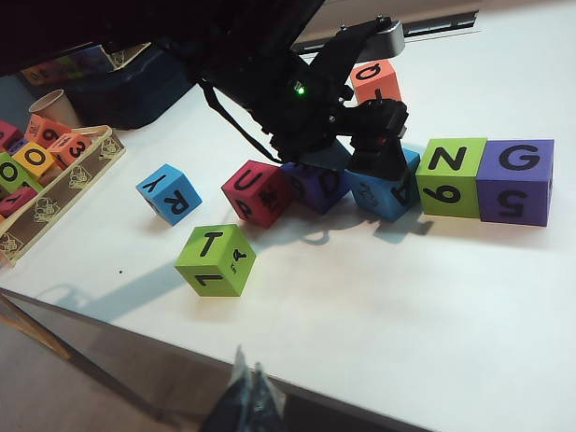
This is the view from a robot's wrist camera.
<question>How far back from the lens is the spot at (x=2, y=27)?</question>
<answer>Roughly 23.1 cm.</answer>
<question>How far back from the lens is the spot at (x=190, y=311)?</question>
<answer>Roughly 42.4 cm.</answer>
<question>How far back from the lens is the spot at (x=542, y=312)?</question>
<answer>Roughly 29.7 cm.</answer>
